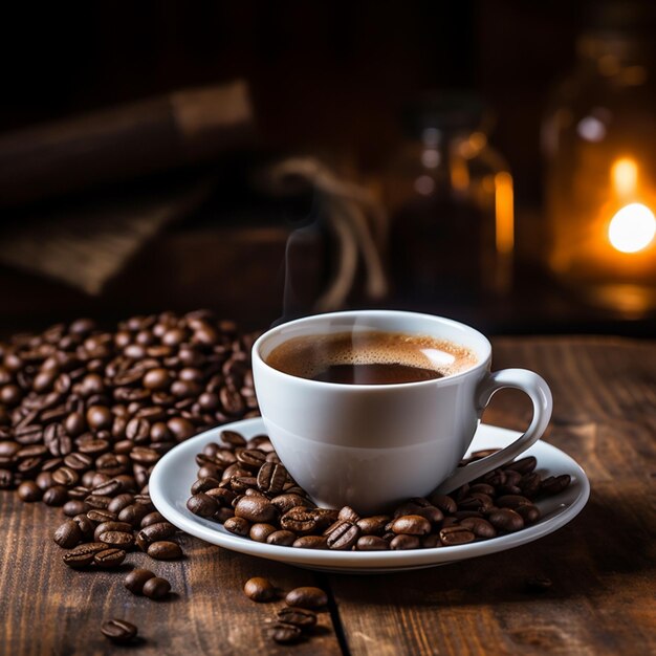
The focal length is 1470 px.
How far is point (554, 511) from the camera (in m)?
0.49
